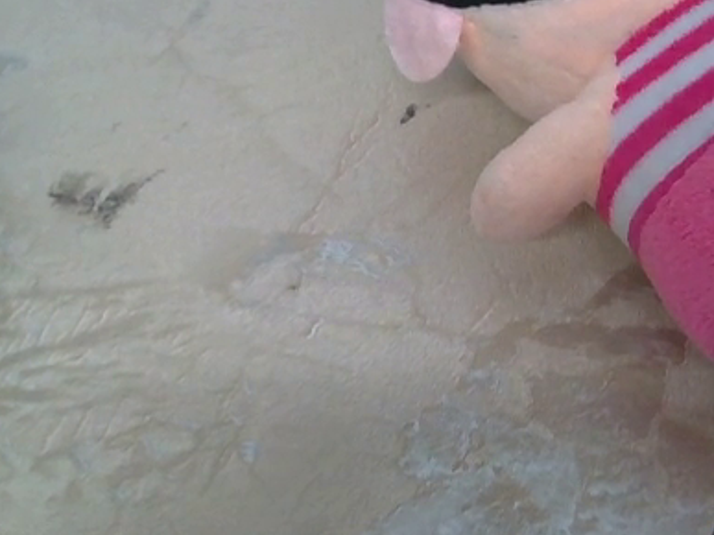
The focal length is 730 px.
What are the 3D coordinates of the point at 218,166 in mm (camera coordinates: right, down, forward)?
(-42, -30, 218)

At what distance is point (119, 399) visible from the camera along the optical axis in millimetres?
175

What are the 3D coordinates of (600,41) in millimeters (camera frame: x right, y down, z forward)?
(50, -47, 151)

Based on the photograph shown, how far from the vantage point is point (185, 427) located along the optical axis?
0.551 feet

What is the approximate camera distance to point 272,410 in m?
0.167

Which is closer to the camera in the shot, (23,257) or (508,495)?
(508,495)

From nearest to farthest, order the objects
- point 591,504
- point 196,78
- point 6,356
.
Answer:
point 591,504 → point 6,356 → point 196,78

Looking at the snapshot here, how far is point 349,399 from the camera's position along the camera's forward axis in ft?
0.546

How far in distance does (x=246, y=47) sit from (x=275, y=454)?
0.151 m

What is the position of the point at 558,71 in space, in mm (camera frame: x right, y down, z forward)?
(44, -43, 160)

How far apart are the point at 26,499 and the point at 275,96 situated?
0.138 meters

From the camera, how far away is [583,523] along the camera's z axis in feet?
0.469

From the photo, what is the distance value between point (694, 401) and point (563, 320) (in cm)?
3.3

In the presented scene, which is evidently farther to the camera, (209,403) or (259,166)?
(259,166)

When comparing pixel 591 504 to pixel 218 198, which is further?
pixel 218 198

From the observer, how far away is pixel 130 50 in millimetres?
262

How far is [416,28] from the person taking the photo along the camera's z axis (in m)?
0.185

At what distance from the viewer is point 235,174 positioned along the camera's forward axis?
0.708ft

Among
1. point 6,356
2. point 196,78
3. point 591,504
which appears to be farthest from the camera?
point 196,78

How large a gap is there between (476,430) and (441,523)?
0.070ft

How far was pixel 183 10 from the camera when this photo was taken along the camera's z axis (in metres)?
0.272

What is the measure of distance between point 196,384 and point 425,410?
0.182 feet

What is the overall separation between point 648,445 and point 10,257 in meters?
0.176
